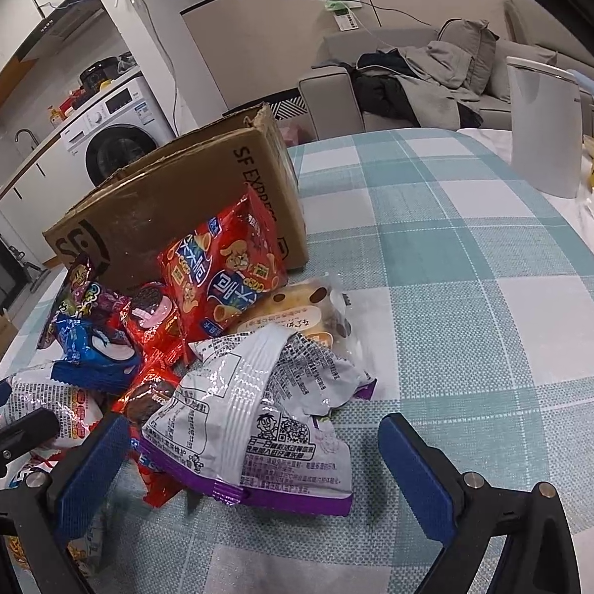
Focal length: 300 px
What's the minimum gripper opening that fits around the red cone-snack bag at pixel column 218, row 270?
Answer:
The width across the red cone-snack bag at pixel column 218, row 270 works out to 8.2 centimeters.
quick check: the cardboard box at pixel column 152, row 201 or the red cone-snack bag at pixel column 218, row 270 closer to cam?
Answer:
Of the cardboard box at pixel column 152, row 201 and the red cone-snack bag at pixel column 218, row 270, the one in front from the camera's view is the red cone-snack bag.
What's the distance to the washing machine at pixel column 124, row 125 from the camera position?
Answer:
In this image, the depth of the washing machine at pixel column 124, row 125 is roughly 136.3 centimeters.
